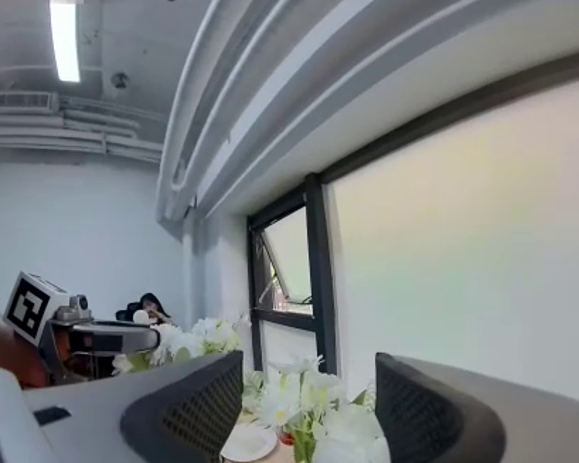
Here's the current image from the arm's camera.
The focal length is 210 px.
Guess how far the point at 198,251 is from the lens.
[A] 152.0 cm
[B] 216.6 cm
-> B
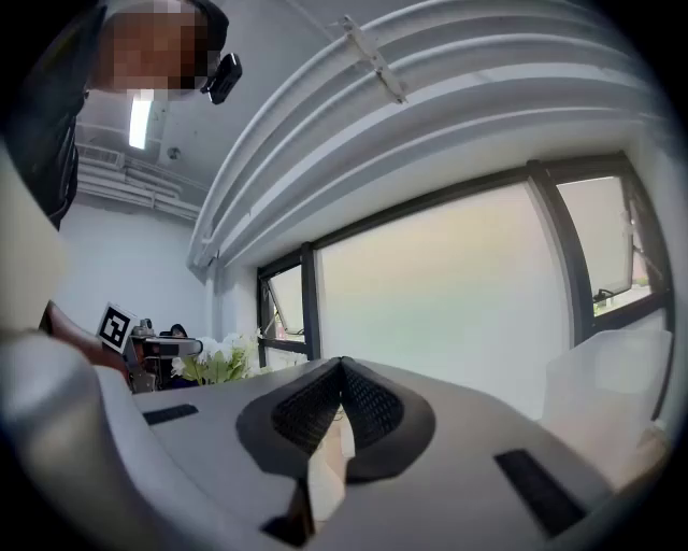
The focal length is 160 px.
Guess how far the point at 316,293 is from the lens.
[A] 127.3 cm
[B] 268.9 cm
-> A
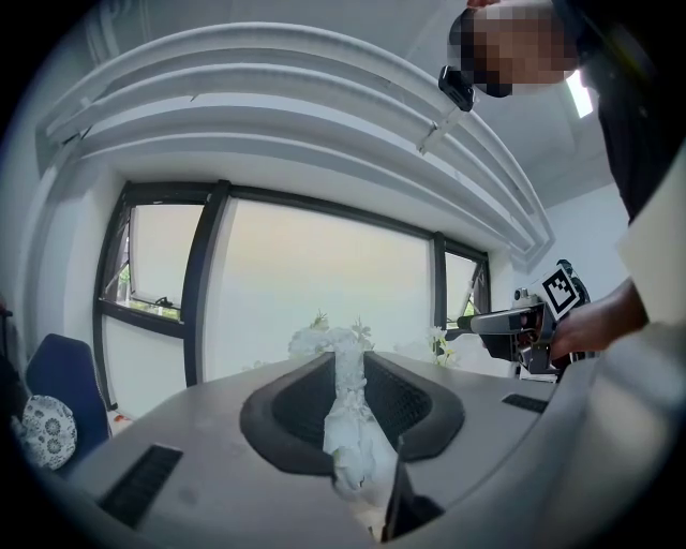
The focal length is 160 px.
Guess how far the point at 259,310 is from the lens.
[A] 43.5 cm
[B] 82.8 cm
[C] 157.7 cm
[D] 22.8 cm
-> B
